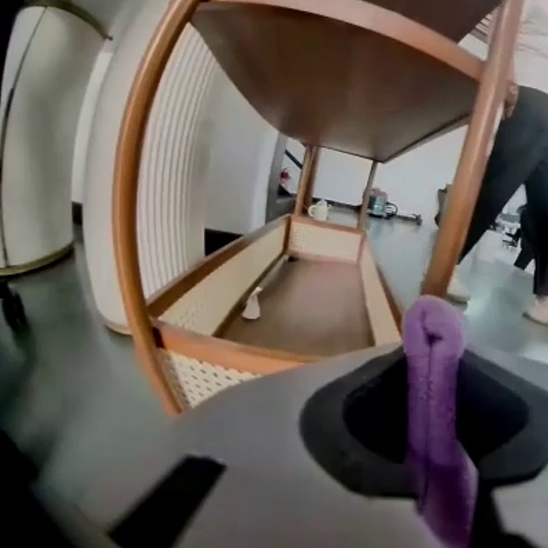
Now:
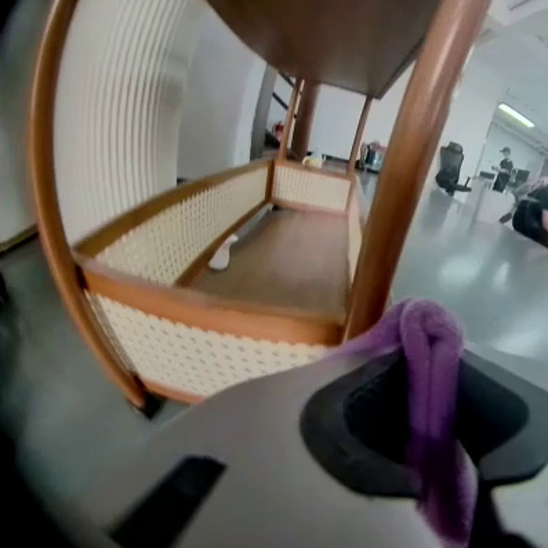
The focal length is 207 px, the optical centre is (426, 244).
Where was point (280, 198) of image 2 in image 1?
[297, 250]
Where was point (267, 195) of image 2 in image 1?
[284, 248]
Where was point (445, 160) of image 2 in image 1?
[441, 202]
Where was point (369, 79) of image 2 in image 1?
[375, 147]
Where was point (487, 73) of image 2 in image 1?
hidden
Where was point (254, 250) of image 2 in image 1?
[278, 299]
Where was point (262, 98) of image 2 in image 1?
[276, 158]
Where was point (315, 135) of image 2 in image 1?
[317, 183]
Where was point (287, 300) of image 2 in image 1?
[318, 347]
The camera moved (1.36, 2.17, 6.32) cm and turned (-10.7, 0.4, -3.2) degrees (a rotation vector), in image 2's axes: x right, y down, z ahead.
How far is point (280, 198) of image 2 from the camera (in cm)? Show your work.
Same point in image 1: (297, 250)
Lens distortion: too large to triangulate
Depth by eye ≈ 56.6 cm
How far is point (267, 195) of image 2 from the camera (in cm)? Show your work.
Same point in image 1: (284, 248)
Lens distortion: too large to triangulate
Depth by eye ≈ 53.5 cm
